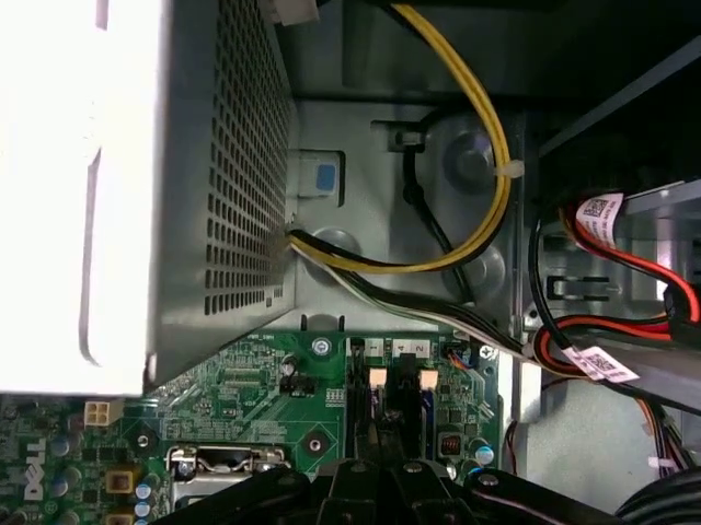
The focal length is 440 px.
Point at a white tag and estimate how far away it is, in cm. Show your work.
Position in the image: (597, 212)
Edge pixels: (576, 213), (615, 220)
Apparent size = √((615 − 576)² + (220 − 213)²) = 40 px
Actual size ≈ 1.2 cm
Distance = focal length × actual size / apparent size = 440 × 1.2 / 40 = 13.2 cm
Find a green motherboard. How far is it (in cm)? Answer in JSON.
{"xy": [111, 462], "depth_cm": 18.7}
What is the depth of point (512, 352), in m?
0.18
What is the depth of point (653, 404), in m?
0.16
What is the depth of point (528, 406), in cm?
19.7
